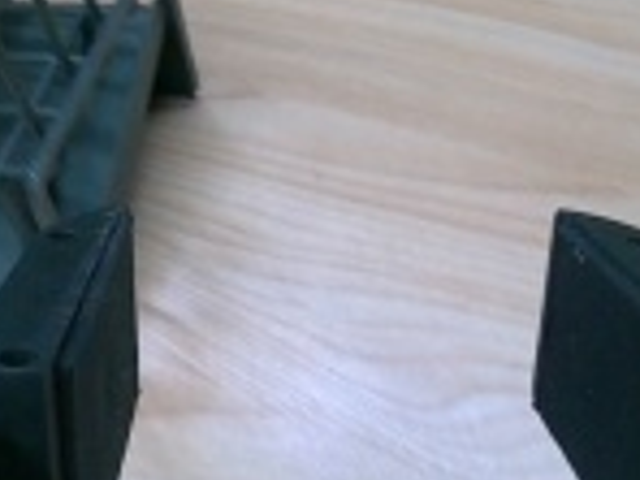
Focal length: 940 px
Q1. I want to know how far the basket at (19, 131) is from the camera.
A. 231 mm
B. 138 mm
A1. A

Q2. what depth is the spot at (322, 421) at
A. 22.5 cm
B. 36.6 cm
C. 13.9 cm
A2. A

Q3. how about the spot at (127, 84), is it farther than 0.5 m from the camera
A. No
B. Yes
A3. A

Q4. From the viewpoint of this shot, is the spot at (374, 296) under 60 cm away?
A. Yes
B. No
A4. A

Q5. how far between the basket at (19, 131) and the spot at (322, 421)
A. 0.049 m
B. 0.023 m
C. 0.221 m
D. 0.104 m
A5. D

